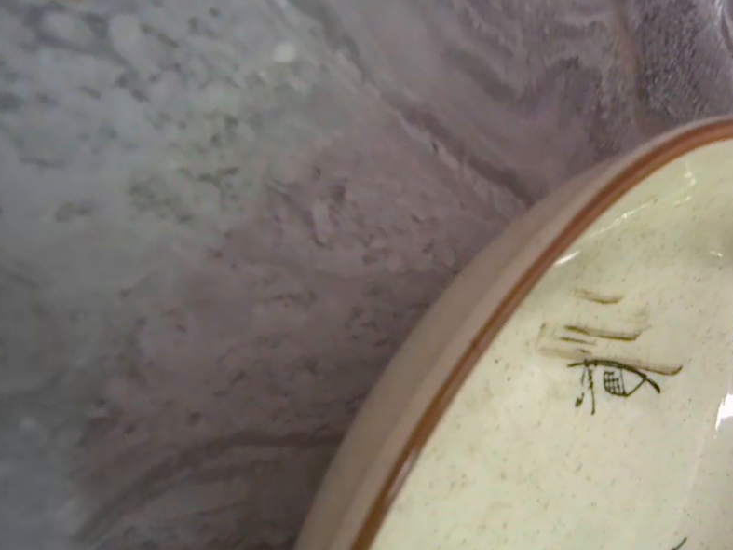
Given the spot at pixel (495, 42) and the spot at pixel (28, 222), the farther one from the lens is the spot at pixel (495, 42).
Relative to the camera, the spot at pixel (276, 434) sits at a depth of 103 millimeters.
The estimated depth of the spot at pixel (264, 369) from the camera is 99 millimeters.
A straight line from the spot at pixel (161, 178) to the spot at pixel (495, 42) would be 55 millimeters long.
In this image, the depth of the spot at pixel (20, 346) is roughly 84 millimeters.
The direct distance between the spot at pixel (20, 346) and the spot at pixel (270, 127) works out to 36 millimeters.
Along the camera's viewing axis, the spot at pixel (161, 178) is 87 millimeters out.
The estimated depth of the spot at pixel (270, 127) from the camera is 91 millimeters.
